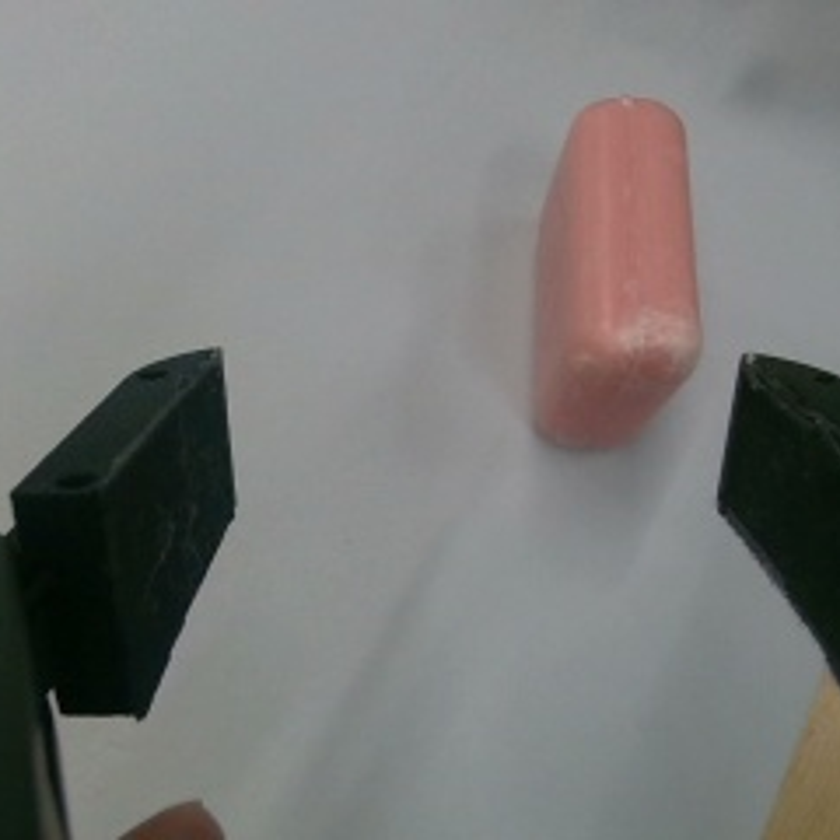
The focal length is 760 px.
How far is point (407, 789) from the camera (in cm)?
17.2
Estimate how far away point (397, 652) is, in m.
0.183
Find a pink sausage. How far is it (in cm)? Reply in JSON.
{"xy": [617, 330], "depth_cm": 16.1}
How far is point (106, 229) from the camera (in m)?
0.227
